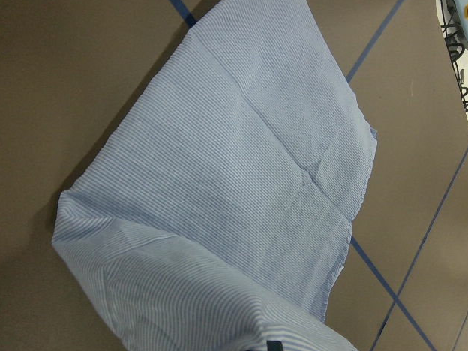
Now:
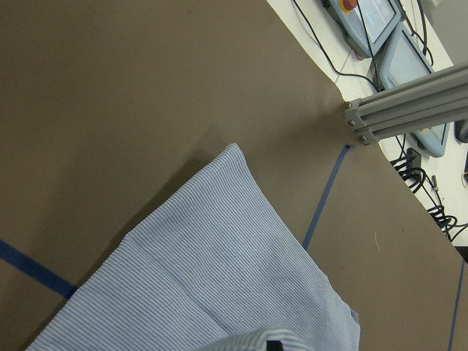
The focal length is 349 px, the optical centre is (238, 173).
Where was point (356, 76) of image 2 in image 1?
out of view
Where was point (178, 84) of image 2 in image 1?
out of view
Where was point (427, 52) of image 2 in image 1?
out of view
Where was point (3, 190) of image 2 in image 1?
out of view
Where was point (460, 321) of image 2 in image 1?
[455, 187]
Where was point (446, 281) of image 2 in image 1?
[454, 150]
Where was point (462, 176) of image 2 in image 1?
out of view
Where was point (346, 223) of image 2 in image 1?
[391, 62]
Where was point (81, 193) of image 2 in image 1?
out of view
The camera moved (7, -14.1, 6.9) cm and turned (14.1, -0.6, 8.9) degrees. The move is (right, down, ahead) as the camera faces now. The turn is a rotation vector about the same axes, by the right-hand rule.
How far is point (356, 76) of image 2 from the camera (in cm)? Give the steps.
Same point in image 1: out of view, so can't triangulate
Depth ≈ 75.7 cm
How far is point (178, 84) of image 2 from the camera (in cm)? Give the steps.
Same point in image 1: out of view, so can't triangulate
Depth ≈ 35.9 cm
